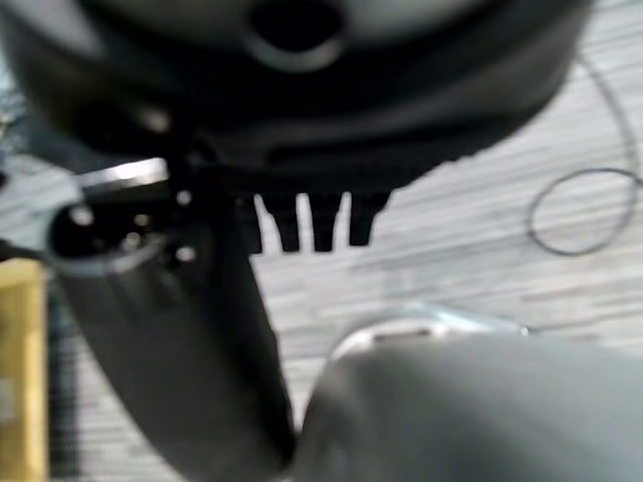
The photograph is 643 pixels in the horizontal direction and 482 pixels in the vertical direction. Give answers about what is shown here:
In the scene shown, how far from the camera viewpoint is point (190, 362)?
0.068 metres

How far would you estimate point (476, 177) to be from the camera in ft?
1.831

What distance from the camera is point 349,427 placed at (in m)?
0.125

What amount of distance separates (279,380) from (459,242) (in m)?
0.524

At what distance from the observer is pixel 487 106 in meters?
0.053

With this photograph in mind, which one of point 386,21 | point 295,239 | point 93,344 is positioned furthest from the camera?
point 295,239

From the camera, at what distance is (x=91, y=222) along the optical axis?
0.062 m

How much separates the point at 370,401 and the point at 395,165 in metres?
0.111

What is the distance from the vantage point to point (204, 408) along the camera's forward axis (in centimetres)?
7.8

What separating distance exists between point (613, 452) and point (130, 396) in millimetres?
155

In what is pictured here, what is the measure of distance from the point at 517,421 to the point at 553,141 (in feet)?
1.942

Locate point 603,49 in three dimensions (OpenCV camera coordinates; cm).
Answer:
(51.0, -36.6, 53.8)

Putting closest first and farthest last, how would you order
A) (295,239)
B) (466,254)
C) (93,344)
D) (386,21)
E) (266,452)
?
(386,21)
(93,344)
(266,452)
(295,239)
(466,254)

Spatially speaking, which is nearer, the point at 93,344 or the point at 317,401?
the point at 93,344

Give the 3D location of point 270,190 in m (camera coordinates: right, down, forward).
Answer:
(-0.012, -0.014, 0.071)

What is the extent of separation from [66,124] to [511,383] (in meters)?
0.175

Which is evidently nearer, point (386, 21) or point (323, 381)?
point (386, 21)

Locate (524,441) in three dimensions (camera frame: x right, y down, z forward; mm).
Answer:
(73, 69, 109)

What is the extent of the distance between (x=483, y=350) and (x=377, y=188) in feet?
0.456

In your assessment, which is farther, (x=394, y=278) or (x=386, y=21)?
(x=394, y=278)

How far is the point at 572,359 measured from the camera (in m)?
0.160

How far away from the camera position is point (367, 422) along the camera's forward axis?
0.125m

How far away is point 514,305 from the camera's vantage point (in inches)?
19.56
